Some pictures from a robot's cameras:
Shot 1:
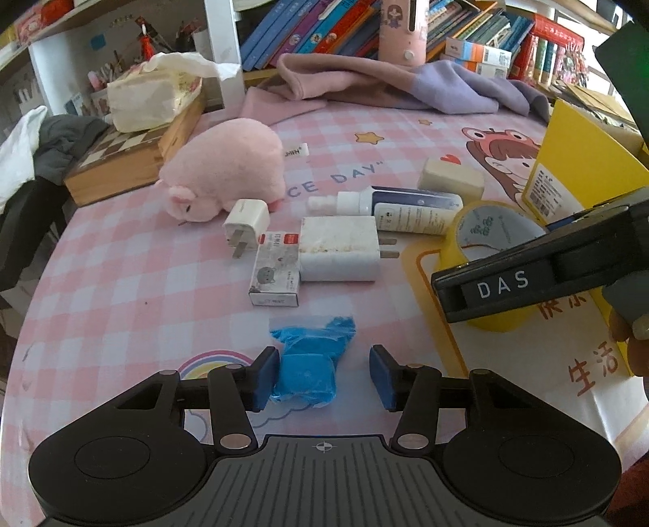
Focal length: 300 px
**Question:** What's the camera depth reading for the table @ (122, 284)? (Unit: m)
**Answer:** ~0.205 m.

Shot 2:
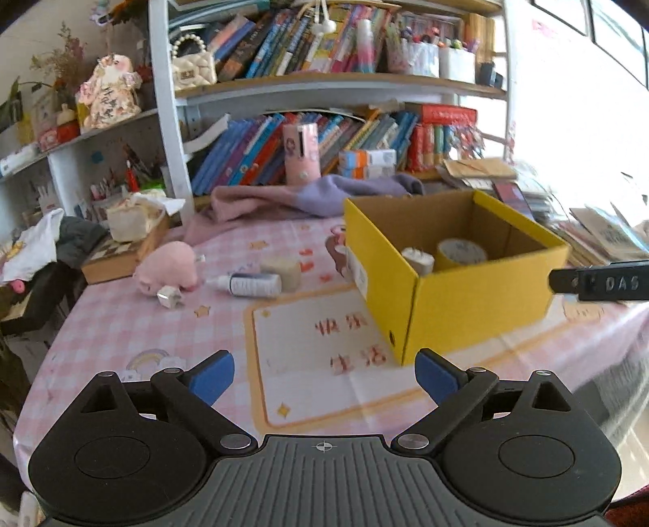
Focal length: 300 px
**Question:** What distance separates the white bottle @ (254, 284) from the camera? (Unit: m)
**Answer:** ~0.410 m.

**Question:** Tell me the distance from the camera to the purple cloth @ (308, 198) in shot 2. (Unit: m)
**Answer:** ~0.621 m.

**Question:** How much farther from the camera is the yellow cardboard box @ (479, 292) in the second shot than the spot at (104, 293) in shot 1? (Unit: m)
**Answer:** 0.072 m.

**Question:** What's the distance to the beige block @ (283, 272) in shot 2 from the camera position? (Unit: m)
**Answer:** ~0.422 m.

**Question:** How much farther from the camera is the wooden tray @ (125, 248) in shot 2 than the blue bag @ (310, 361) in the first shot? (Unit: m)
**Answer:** 0.361 m.

